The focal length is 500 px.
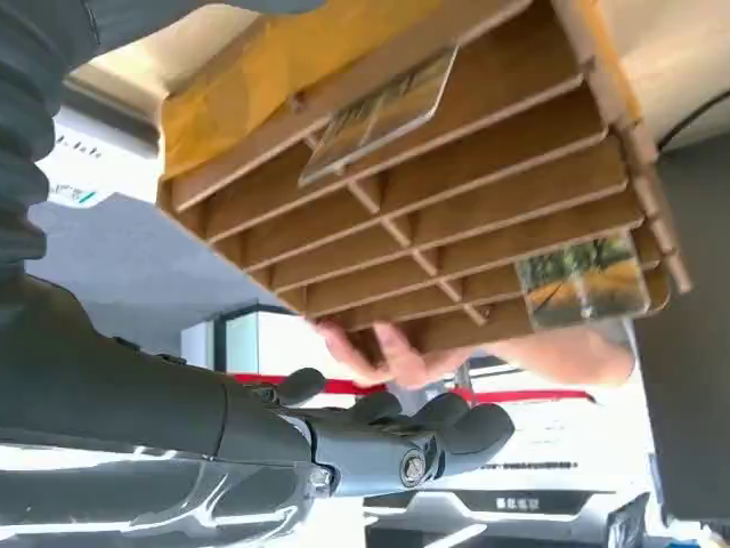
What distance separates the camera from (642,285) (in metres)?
0.213

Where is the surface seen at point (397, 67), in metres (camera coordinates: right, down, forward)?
(0.011, -0.071, 0.169)

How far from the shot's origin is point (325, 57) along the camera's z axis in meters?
0.190

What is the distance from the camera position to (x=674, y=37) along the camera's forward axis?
0.252m

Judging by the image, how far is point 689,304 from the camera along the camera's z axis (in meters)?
0.296

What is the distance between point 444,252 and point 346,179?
7.2 centimetres

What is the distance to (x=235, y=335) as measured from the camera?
386.5 centimetres

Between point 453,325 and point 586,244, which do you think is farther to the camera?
point 453,325

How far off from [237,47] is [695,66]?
9.94 inches

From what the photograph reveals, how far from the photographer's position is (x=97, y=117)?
0.850 ft

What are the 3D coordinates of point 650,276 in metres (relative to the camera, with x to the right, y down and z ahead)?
(0.133, 0.001, 0.224)

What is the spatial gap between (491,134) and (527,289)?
0.086 metres

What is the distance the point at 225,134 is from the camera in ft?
0.757

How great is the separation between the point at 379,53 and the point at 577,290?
0.461 ft

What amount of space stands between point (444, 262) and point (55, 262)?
2.888 meters

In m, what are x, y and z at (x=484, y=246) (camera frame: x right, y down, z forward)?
(0.059, -0.014, 0.241)

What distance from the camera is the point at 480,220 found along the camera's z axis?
0.719ft

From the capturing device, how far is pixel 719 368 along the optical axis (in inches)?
10.62

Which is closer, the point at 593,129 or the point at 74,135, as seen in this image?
the point at 593,129

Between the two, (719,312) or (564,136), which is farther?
(719,312)

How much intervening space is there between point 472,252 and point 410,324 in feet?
0.296
